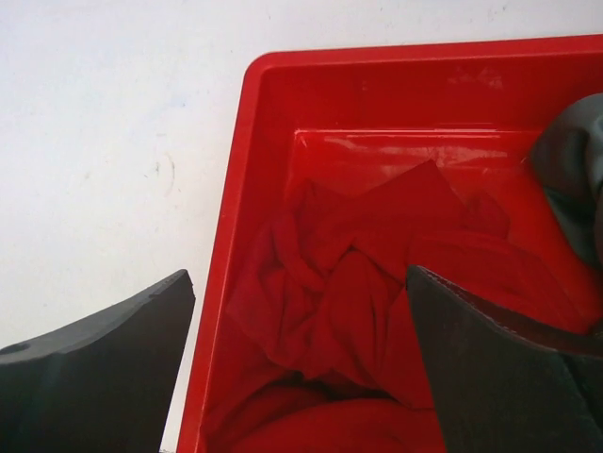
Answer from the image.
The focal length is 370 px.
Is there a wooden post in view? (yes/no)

no

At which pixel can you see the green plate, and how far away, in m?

I can't spot any green plate.

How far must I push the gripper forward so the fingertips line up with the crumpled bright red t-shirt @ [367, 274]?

0.043 m

